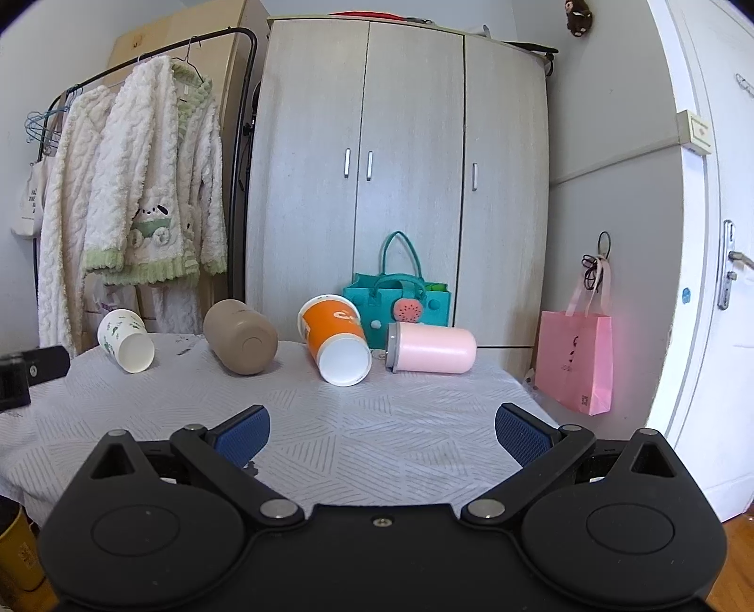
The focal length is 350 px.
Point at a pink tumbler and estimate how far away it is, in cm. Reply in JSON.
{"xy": [431, 349], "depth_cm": 43.2}
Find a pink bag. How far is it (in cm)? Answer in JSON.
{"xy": [575, 363], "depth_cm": 86.9}
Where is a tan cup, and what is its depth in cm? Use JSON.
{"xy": [241, 343], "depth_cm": 37.1}
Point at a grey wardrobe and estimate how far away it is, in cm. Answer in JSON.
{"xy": [401, 189], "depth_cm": 106.9}
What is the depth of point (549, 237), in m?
1.184
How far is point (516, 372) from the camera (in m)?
1.266
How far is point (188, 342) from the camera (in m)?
0.477
